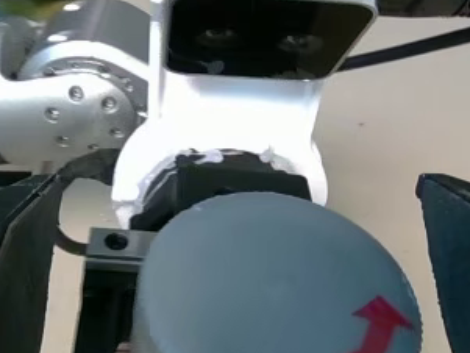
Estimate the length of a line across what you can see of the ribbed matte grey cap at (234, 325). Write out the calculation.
Real size ~ 4.8 cm
Opposite edges: (133, 325), (420, 325)
Apparent size = 420 - 133 = 287 px
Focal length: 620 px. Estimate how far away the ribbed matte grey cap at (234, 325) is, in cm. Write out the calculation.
Distance = focal length * real size / apparent size = 620 * 4.8 / 287 = 10.4 cm
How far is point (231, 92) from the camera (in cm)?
16.7
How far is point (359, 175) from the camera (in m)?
0.430
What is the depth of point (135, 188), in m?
0.181
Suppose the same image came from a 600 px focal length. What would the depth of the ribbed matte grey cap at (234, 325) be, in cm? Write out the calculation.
Distance = focal length * real size / apparent size = 600 * 4.8 / 287 = 10.0 cm
